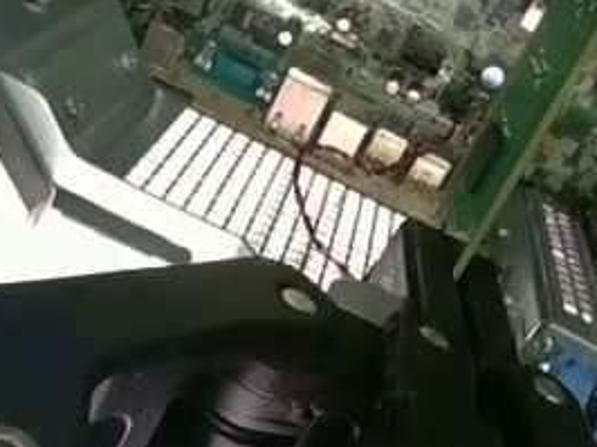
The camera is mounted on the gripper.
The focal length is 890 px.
Point (490, 7) — depth?
Options: 32.2 centimetres | 52.8 centimetres | 86.3 centimetres
32.2 centimetres
In this picture, how far from the camera is point (398, 32)?
Options: 33.1 centimetres | 20.8 centimetres
33.1 centimetres
quick check: point (185, 171) or point (335, 160) closer to cam?
Options: point (335, 160) | point (185, 171)
point (185, 171)
How far is point (147, 108) from me, looking through this camera?
Options: 29.2 centimetres | 13.7 centimetres
29.2 centimetres
Could you estimate how far point (344, 376) is from the camera?
Options: 7.5 centimetres | 11.7 centimetres | 4.8 centimetres
11.7 centimetres
the depth at point (346, 421)?
Options: 1.2 centimetres | 5.4 centimetres | 11.4 centimetres | 2.5 centimetres
11.4 centimetres
